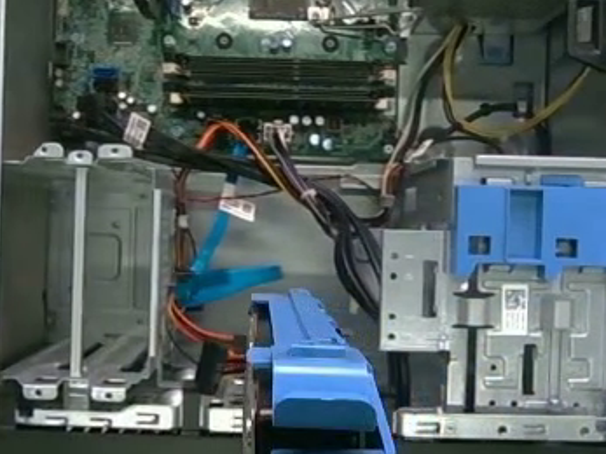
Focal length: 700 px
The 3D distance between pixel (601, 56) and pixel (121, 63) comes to 30.7 centimetres.
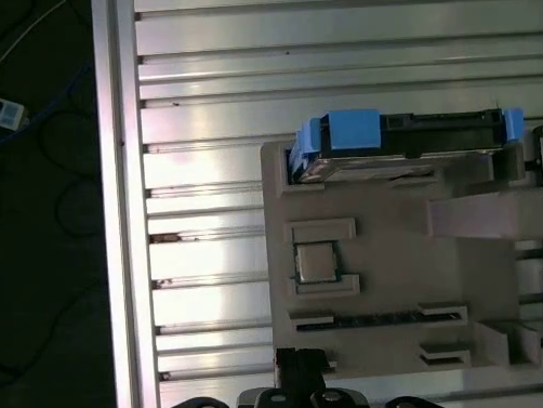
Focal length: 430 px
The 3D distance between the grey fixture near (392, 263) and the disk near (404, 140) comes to 17.2 centimetres.
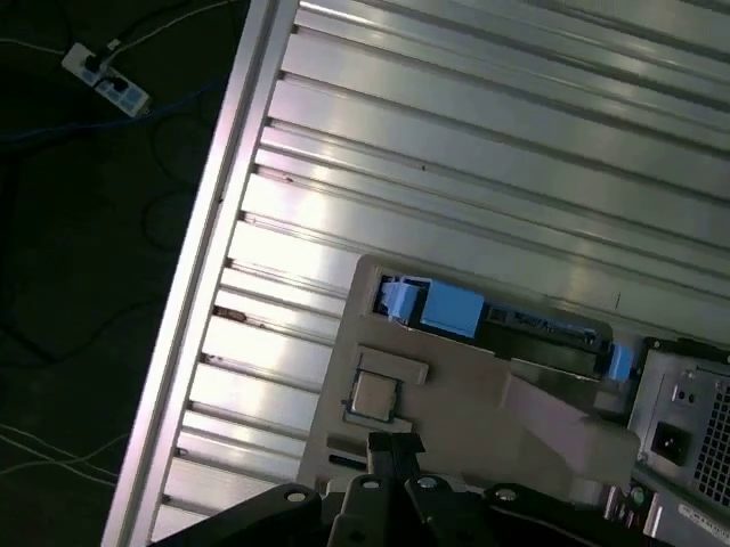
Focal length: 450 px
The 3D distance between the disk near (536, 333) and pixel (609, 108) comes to 26.5 centimetres.
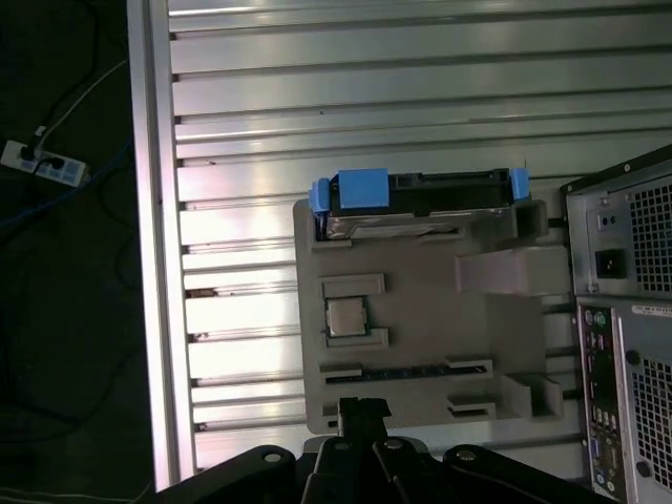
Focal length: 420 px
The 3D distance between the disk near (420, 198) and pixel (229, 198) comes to 21.2 centimetres.
